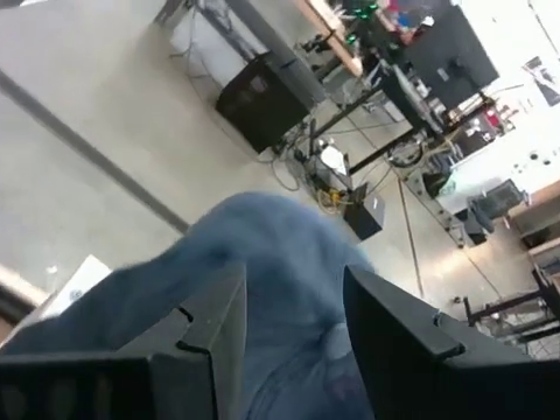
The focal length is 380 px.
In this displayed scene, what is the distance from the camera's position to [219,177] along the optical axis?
176.2 cm

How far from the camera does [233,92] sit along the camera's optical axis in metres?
1.832

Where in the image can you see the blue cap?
(263, 246)

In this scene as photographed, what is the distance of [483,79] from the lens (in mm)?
1852

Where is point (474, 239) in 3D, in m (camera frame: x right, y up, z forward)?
(1.974, -0.304, 3.903)

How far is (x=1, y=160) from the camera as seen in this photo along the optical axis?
42.40 inches

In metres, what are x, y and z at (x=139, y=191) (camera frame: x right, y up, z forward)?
(-0.522, 0.067, 1.379)

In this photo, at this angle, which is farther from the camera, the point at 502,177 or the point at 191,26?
the point at 502,177

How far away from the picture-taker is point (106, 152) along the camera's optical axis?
135.4cm

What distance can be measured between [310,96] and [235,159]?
19.64 inches

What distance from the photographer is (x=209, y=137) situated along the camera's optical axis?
6.039 feet

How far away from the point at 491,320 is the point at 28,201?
3.292 m

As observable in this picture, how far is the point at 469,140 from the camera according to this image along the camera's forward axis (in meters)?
3.472

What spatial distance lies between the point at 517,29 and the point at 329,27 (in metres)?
1.872

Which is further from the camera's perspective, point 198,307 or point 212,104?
point 212,104

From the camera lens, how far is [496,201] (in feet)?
12.302

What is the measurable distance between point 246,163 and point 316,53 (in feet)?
2.355

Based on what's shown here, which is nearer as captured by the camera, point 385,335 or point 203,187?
point 385,335
